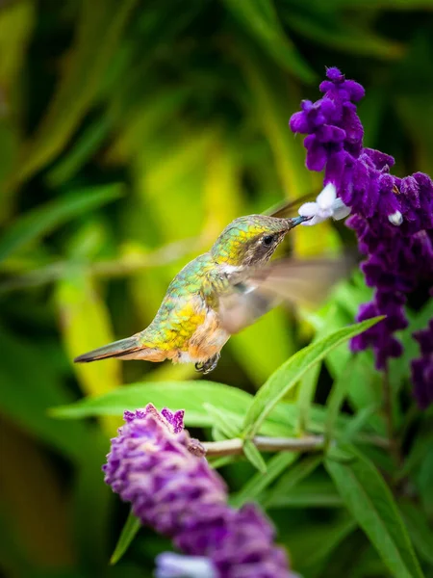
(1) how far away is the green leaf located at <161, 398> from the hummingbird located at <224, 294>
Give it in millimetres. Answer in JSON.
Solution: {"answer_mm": 61}
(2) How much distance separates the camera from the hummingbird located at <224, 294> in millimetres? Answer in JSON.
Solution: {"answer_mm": 314}
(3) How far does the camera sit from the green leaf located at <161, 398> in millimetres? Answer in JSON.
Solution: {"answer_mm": 361}
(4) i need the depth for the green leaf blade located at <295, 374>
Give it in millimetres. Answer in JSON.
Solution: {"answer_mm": 311}
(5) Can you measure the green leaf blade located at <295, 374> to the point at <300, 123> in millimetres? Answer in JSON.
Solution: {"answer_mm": 70}
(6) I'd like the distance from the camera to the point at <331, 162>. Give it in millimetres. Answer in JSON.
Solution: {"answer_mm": 287}
